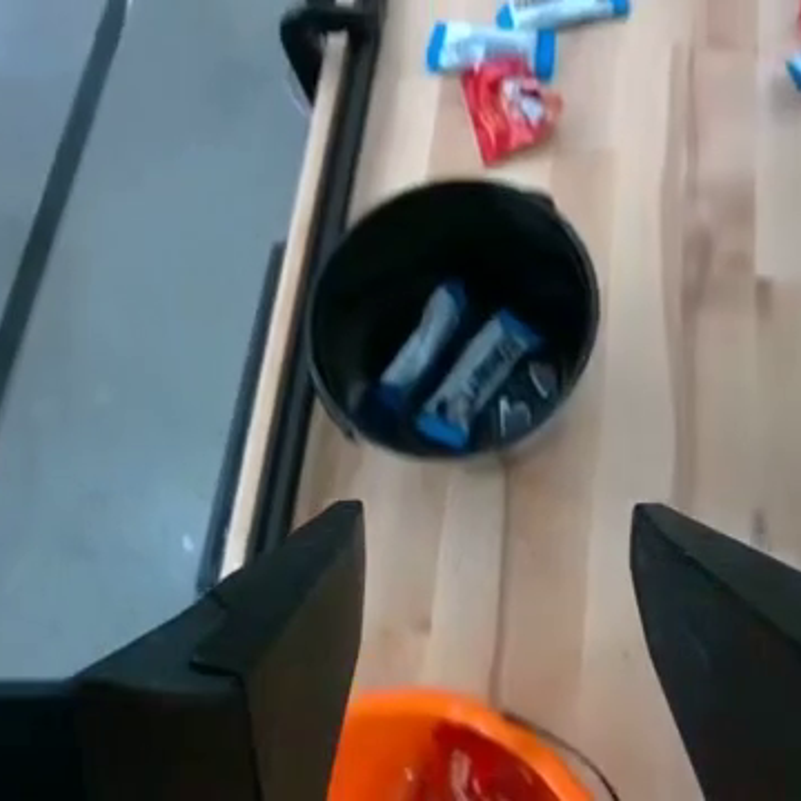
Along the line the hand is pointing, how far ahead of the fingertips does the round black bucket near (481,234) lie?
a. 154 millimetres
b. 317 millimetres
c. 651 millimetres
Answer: b
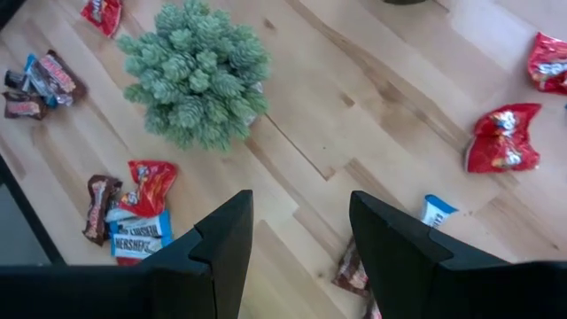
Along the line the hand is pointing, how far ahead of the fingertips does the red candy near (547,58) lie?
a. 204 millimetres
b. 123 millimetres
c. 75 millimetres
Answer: a
